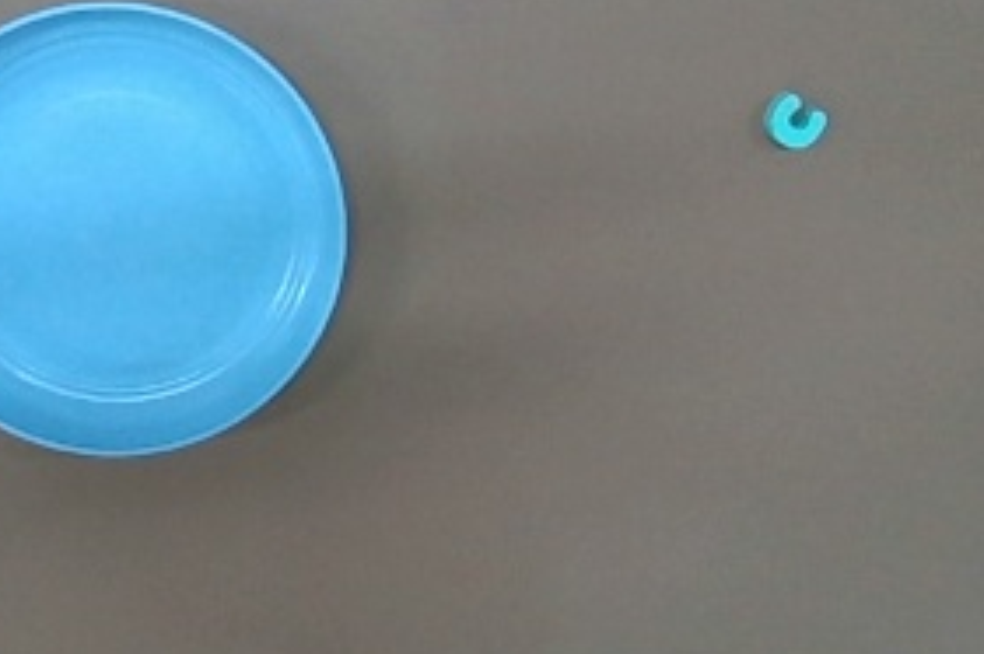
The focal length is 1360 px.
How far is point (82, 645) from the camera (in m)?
0.65
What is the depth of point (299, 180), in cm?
59.2
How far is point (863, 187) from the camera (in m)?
0.62
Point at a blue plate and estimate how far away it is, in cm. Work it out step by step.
Location: (113, 232)
Opposite edges: (112, 5), (112, 456)
Span in pixels = 456 − 5 = 451 px
Real span ≈ 19.9 cm
Depth = focal length × real span ÷ span in pixels = 1360 × 19.9 ÷ 451 = 60.0 cm
